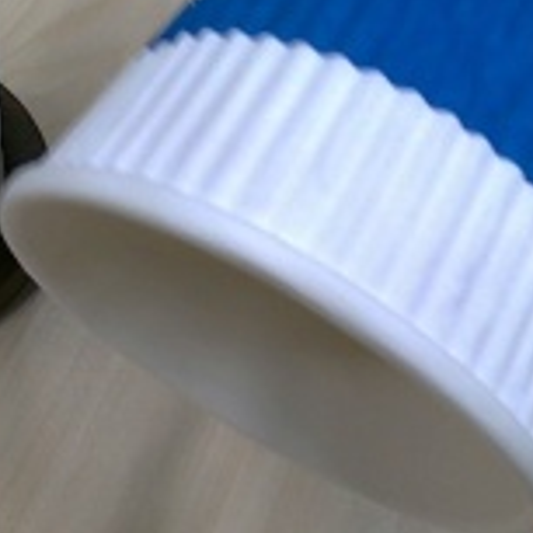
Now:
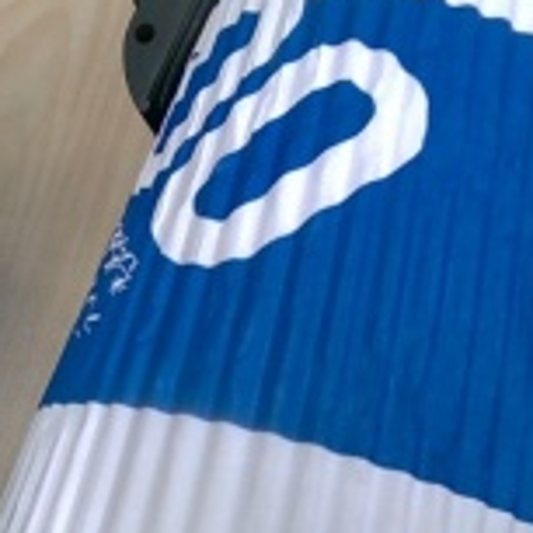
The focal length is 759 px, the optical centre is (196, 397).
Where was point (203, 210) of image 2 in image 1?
moved
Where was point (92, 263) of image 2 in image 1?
hidden
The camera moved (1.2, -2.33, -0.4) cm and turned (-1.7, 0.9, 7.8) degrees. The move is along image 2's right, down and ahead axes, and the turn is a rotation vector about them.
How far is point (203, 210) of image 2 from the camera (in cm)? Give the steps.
Same point in image 1: it moved, so can't triangulate
Depth by eye ≈ 8.3 cm
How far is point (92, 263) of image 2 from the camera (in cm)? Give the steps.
Same point in image 1: hidden, so can't triangulate
Depth by eye ≈ 22.2 cm
